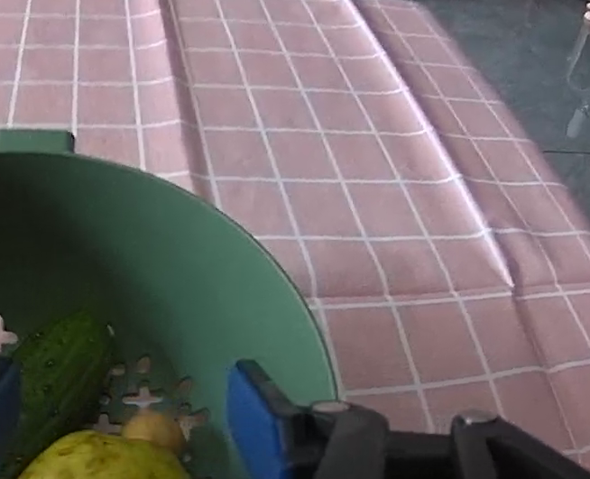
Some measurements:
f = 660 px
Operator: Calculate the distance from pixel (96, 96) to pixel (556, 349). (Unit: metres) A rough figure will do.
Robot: Just about 0.31 metres.
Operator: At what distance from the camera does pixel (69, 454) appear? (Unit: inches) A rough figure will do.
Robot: It's about 7 inches away.
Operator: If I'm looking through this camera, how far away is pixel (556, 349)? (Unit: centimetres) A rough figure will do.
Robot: Roughly 34 centimetres from the viewpoint.
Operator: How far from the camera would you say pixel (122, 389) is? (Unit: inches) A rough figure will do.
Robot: The camera is 10 inches from pixel (122, 389).
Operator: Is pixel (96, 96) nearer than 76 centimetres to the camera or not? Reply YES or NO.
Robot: YES
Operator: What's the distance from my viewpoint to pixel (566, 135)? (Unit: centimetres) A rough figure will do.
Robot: Estimated at 134 centimetres.
